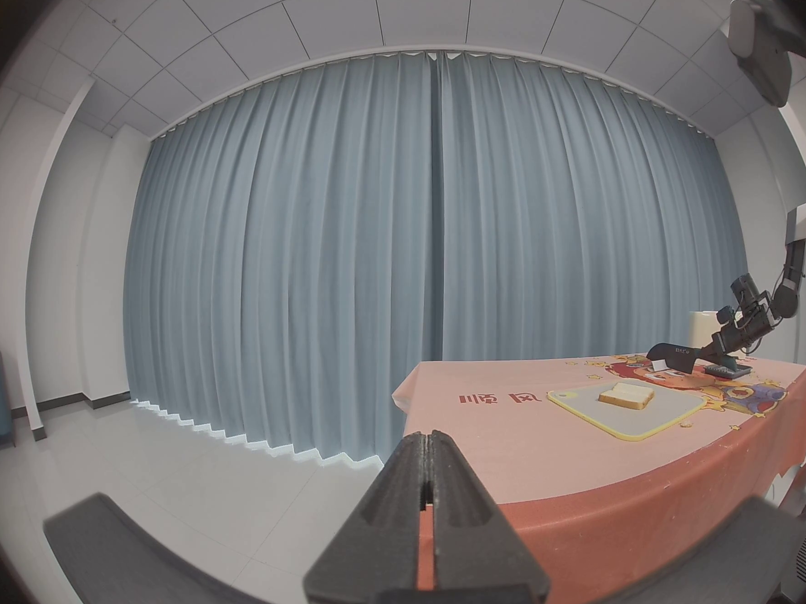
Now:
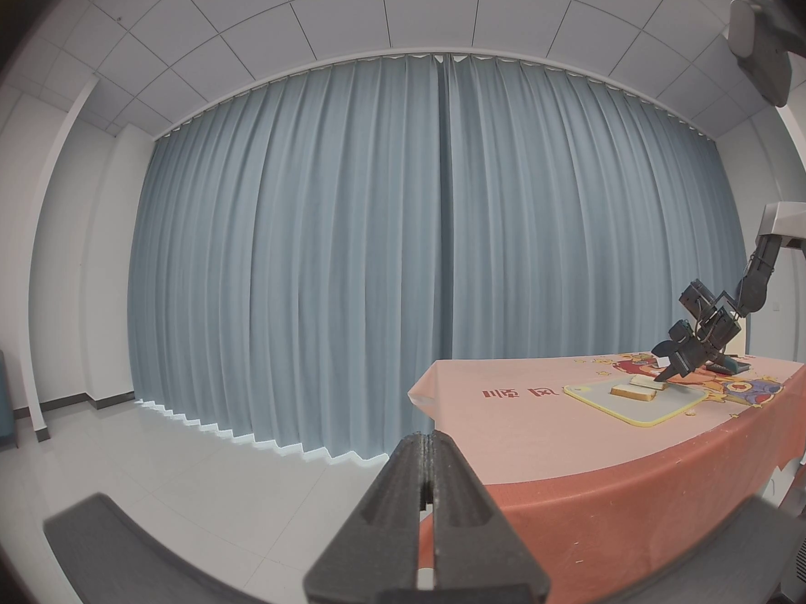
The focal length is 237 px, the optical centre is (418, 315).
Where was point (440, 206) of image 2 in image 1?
[431, 205]
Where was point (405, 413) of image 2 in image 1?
[395, 415]
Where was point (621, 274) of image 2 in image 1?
[618, 273]
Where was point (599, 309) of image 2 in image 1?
[595, 309]
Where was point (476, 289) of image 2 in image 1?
[467, 289]
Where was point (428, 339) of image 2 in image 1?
[419, 340]
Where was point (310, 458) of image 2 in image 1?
[301, 459]
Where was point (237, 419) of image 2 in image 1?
[229, 419]
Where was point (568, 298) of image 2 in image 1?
[563, 298]
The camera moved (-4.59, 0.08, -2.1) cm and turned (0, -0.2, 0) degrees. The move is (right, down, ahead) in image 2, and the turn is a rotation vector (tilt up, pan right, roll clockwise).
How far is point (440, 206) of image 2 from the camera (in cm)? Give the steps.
Same point in image 1: (431, 205)
Lens distortion: small
Corrected for the turn = (431, 205) rotated by (0, 0.2, 0) degrees = (432, 205)
Disparity in x = 432 - 440 = -8 px, too small to triangulate
Estimated depth ≈ 119.9 cm
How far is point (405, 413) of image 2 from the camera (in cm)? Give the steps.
Same point in image 1: (395, 415)
Lens distortion: small
Corrected for the turn = (395, 415) rotated by (0, 0.2, 0) degrees = (396, 415)
Disparity in x = 396 - 405 = -9 px, too small to triangulate
Estimated depth ≈ 121.6 cm
